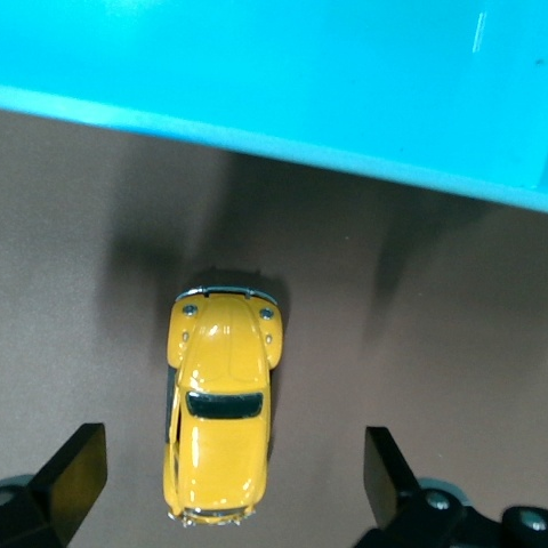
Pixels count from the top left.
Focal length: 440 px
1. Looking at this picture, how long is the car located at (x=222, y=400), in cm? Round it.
10cm
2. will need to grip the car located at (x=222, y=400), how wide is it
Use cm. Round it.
4cm
